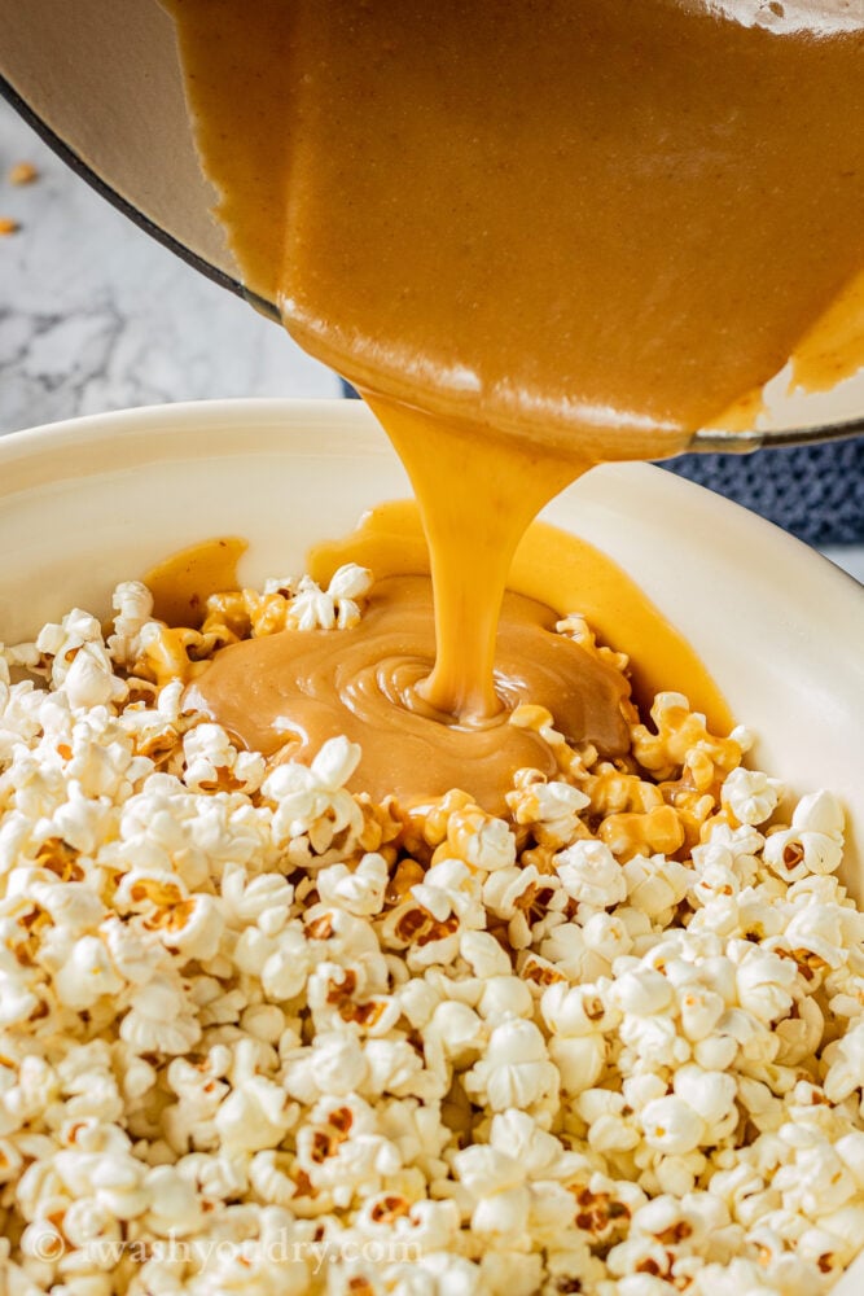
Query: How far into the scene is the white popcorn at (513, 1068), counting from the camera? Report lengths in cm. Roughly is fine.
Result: 65 centimeters
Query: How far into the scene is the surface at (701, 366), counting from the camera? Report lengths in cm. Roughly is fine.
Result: 66 centimeters
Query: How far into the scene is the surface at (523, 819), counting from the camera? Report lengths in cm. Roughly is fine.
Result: 73 centimeters
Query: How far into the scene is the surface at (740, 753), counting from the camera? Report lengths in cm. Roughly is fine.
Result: 77 centimeters
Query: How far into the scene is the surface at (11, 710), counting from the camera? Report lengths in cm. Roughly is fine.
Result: 75 centimeters
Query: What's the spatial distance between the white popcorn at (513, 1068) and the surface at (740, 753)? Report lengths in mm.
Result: 160 millimeters
